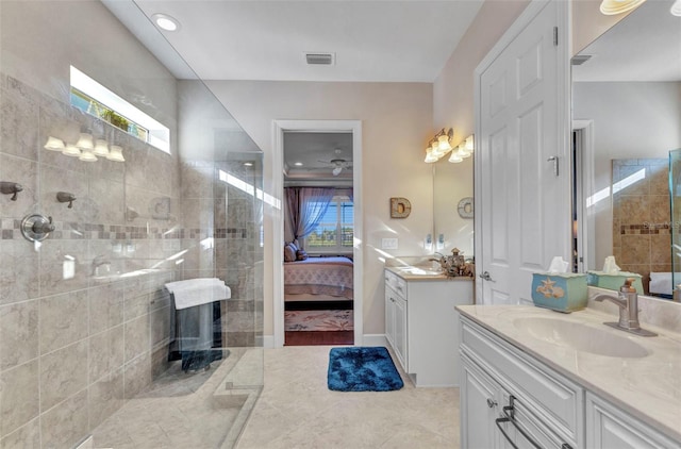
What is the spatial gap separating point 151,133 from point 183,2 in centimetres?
97

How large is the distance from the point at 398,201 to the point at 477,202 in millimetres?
1061

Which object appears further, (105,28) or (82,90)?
(105,28)

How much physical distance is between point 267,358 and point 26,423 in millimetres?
1712

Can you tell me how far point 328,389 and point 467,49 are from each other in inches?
112

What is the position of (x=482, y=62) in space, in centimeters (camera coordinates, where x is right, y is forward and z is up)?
(97, 200, 111)

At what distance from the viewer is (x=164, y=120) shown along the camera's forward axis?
2.03 m

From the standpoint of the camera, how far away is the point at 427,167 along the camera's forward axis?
3.12 m

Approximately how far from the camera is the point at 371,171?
3.09 metres

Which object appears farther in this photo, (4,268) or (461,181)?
(461,181)

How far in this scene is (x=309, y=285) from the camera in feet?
15.2

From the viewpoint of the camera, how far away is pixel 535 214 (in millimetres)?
1490

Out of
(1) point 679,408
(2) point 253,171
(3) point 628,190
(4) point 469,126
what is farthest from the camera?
(2) point 253,171

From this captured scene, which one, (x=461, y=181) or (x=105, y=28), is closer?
(x=105, y=28)

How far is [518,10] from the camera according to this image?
1.65m

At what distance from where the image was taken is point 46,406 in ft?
4.33

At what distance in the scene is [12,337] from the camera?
1.20m

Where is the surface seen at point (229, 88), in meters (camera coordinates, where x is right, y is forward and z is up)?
(-1.16, 3.05, 1.42)

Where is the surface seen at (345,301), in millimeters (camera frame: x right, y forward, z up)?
(77, 4699, -1241)

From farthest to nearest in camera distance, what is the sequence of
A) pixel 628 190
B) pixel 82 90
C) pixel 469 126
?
pixel 469 126, pixel 82 90, pixel 628 190

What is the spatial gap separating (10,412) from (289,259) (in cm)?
409

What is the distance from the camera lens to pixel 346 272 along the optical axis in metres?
4.65

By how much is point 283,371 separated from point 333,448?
3.22 ft
